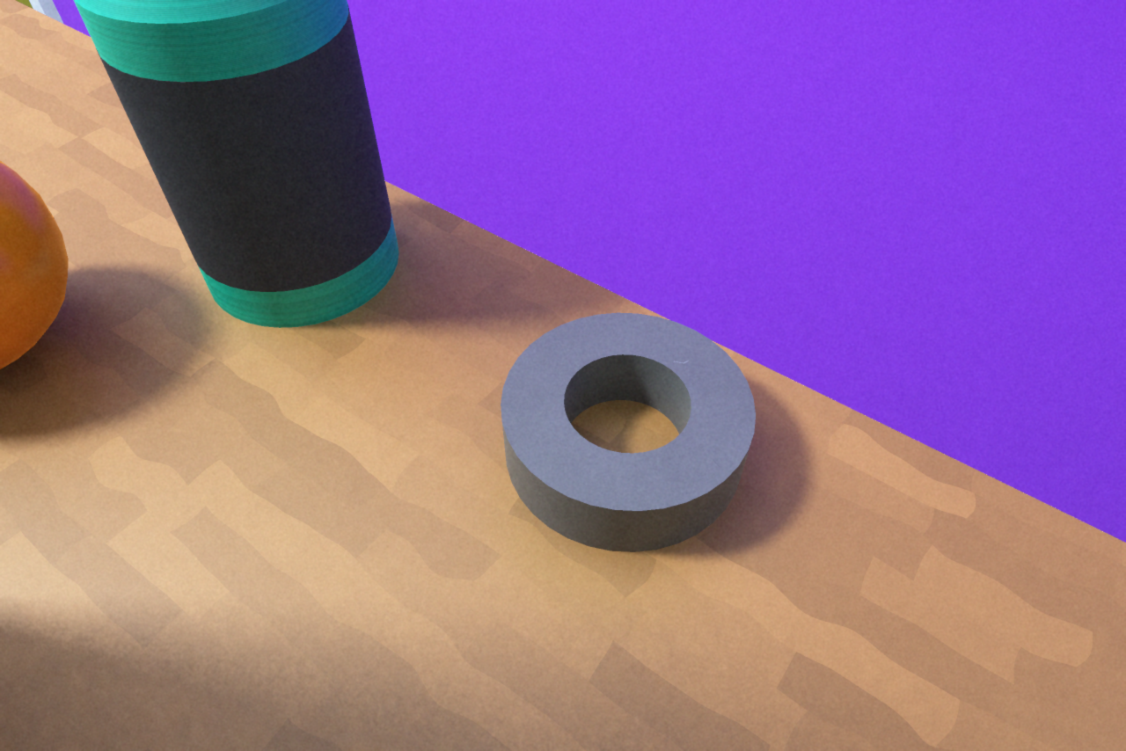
* **pixel (40, 211)/pixel (933, 329) farther from lens:** pixel (933, 329)
* **pixel (40, 211) to pixel (296, 10) dist:** 9.8 cm
* **nearer of pixel (296, 10) and pixel (717, 337):** pixel (296, 10)
* **pixel (184, 128) range from camera:** 18.9 cm
* **pixel (214, 64) observed depth:** 17.7 cm
* **3D dist pixel (347, 565) to pixel (214, 64):** 12.0 cm
* **range pixel (933, 329) to pixel (184, 128):** 45.8 cm
* **pixel (347, 565) camera depth:** 18.7 cm
